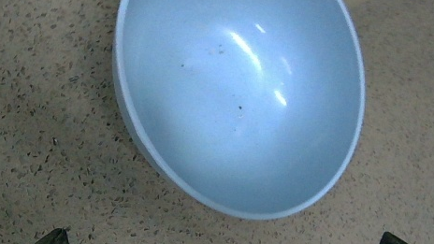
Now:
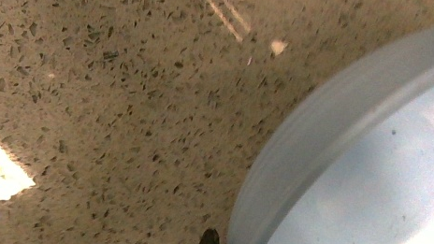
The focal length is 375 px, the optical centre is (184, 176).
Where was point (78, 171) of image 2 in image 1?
[68, 157]
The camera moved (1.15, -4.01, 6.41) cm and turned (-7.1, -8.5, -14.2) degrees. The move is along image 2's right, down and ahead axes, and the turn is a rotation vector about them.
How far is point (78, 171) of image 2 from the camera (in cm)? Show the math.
Same point in image 1: (68, 157)
Lens distortion: small
Without the rotation = (68, 157) rotated by (7.1, 8.5, 14.2) degrees = (138, 91)
Parallax in y = 91 - 171 = -80 px
Pixels from centre = 91 - 176 = -85 px
Depth = (focal length * move down - pixels from centre * move ahead) / parallax = (375 * (-4.01) - (-85) * 6.41) / (-80) = (-1503.75 - (-544.85)) / (-80) = -958.9 / (-80) = 12.0 cm
